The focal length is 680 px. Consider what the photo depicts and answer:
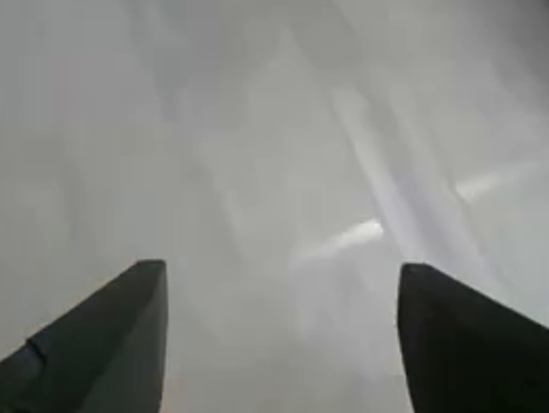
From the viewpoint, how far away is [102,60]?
0.39 metres

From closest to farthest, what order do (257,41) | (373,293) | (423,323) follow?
(423,323) < (373,293) < (257,41)

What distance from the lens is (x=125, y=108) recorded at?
0.38 metres

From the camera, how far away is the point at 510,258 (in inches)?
14.07

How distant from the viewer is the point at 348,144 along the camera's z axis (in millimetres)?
372

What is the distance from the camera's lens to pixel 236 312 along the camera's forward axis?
354 mm

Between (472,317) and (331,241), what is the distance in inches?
10.78

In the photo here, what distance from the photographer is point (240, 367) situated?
349mm

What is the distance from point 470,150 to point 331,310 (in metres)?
0.11

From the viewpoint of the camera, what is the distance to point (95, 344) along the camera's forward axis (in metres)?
0.07

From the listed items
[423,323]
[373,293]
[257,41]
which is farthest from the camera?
[257,41]

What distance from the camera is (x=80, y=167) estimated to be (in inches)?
14.71

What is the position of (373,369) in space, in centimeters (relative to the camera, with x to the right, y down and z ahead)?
(4.8, 8.0, 34.7)

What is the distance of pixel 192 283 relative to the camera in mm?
358

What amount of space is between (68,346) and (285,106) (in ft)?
1.03

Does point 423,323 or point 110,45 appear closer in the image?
point 423,323

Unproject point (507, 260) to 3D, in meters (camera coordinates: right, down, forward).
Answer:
(0.117, 0.027, 0.357)

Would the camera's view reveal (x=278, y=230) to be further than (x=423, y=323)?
Yes

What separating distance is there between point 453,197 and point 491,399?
294 mm

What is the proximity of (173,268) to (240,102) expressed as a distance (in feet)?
0.32

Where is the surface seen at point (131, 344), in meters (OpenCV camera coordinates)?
(-0.016, 0.016, 0.078)

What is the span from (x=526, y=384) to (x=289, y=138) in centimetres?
30.7

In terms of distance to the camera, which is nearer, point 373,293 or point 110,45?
point 373,293
